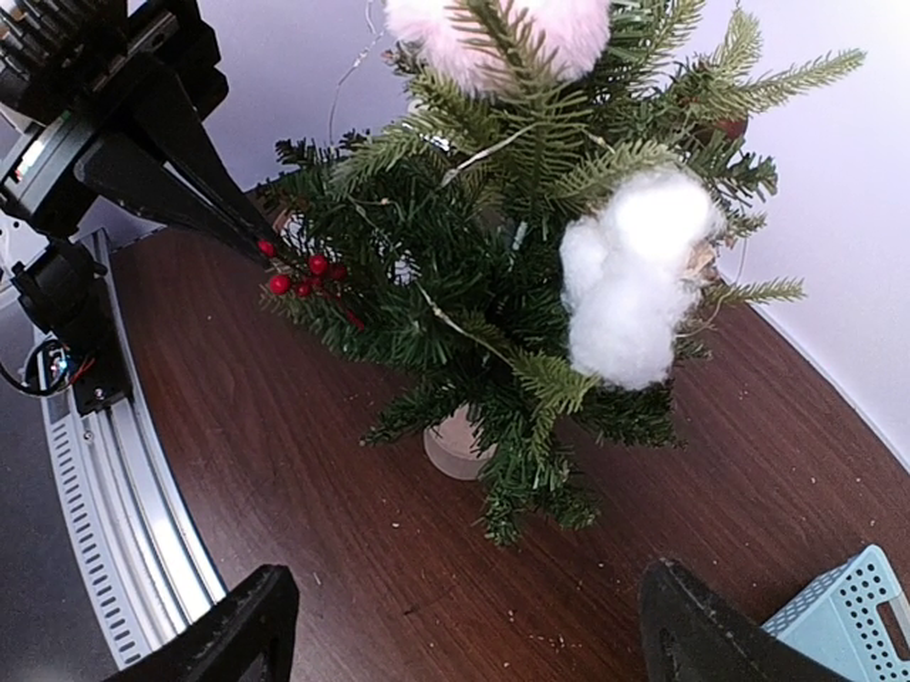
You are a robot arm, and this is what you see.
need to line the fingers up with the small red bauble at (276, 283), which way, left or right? left
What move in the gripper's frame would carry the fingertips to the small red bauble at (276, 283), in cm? 7.4 to the left, 3.5 up and 10.9 forward
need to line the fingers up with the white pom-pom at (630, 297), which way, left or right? right
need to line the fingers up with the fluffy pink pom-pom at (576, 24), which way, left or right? right
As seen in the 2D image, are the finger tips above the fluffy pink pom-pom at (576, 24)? no
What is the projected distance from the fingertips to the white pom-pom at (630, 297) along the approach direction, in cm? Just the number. 5.1
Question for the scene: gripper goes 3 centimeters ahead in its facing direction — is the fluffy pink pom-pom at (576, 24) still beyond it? yes
